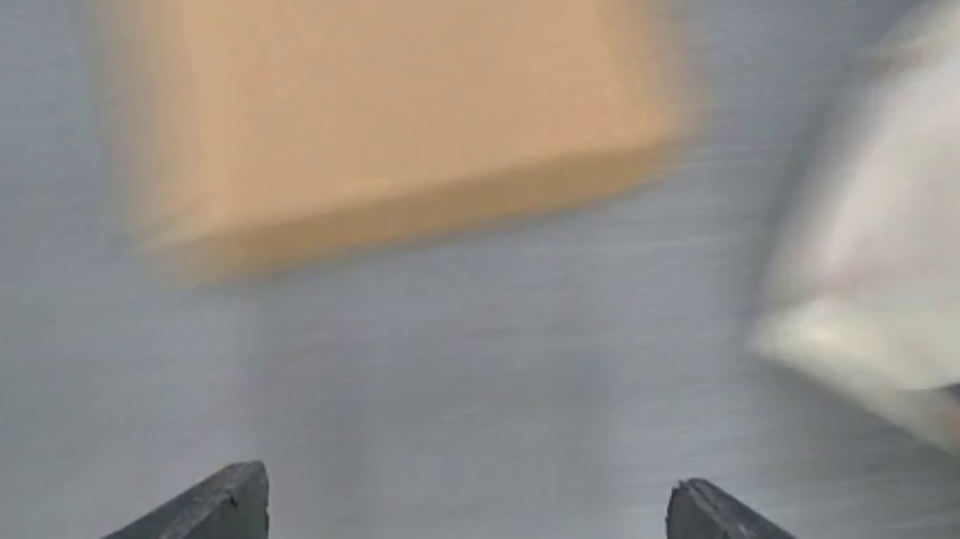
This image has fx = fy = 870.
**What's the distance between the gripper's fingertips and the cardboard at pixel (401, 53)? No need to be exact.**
22 centimetres

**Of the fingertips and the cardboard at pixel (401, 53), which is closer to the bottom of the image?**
the fingertips

